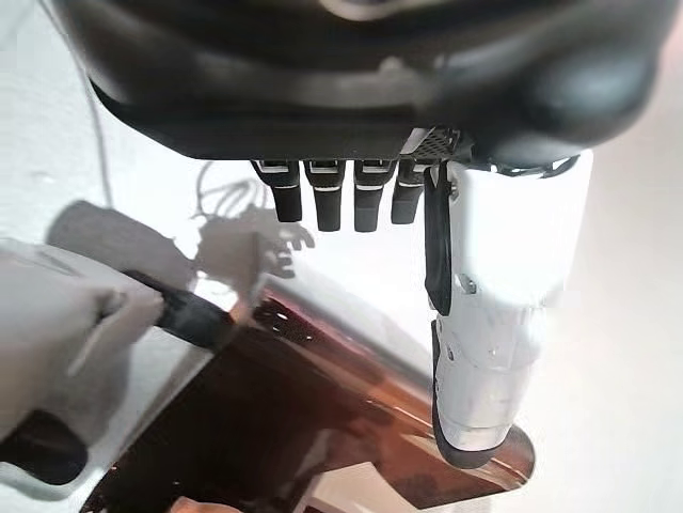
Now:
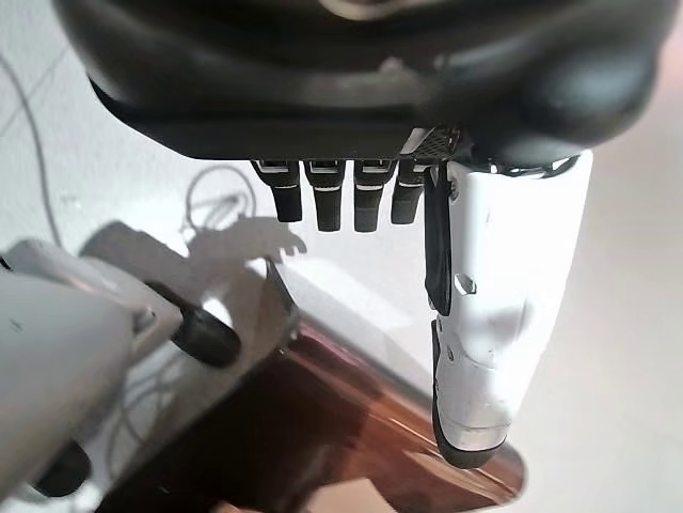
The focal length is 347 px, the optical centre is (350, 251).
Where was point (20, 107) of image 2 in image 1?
out of view
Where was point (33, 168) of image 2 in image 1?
out of view
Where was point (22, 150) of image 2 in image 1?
out of view
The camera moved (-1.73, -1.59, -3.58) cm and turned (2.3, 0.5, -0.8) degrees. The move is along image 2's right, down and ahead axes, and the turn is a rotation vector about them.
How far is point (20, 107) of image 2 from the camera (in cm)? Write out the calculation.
In image 1: out of view, so can't triangulate
Depth ≈ 50.0 cm
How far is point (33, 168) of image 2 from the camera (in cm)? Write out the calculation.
In image 1: out of view, so can't triangulate
Depth ≈ 50.4 cm
